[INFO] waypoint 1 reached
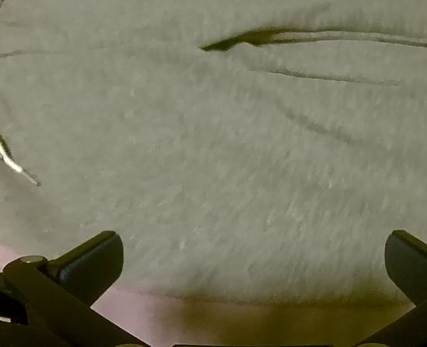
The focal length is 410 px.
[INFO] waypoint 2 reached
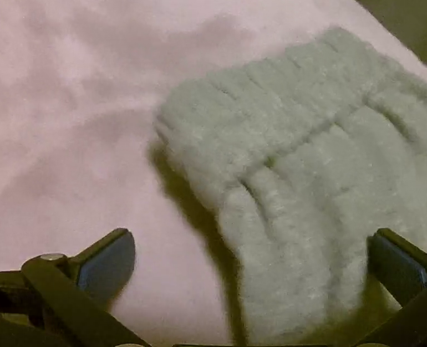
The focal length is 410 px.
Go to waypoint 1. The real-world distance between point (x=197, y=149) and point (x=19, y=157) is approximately 149 mm.
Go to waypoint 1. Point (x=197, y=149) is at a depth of 326 mm.
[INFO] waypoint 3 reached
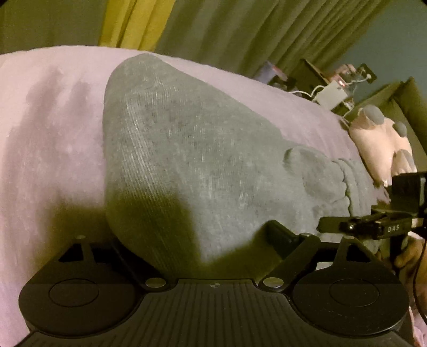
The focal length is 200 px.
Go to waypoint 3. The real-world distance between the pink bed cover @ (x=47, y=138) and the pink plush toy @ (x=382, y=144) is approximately 870 mm.
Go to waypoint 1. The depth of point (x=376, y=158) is 306 mm.
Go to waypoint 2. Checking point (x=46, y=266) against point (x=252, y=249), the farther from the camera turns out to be point (x=252, y=249).
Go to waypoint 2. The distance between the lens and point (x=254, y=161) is 154 mm.
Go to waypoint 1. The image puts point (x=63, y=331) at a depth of 72 mm.
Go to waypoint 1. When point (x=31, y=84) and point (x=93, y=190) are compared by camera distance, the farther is point (x=31, y=84).
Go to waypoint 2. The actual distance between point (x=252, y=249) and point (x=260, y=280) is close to 11 mm.
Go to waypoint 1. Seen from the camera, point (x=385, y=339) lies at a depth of 67 mm.
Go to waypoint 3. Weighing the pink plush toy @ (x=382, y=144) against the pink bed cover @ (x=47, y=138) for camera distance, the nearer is the pink bed cover.
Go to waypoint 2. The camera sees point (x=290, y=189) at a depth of 156 mm.
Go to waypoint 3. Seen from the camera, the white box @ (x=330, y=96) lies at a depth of 1137 mm.
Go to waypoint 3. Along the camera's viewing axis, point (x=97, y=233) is 139 mm out.
